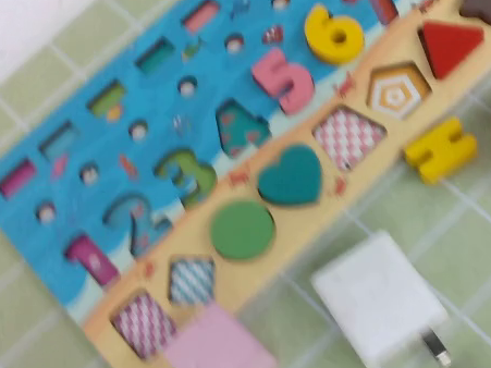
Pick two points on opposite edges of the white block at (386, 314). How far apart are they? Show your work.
Real span ≈ 4.6 cm
Endpoints: (349, 340), (429, 287)
Span in pixels = sqrt((429 - 349)^2 + (340 - 287)^2) = 96 px
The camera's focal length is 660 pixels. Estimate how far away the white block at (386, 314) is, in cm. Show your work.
Distance from the camera = focal length * real span / span in pixels = 660 * 4.6 / 96 = 31.6 cm
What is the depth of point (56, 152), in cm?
41.1
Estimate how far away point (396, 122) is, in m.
0.371
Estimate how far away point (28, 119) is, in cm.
42.9
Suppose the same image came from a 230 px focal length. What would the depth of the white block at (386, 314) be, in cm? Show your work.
Distance from the camera = focal length * real span / span in pixels = 230 * 4.6 / 96 = 11.0 cm
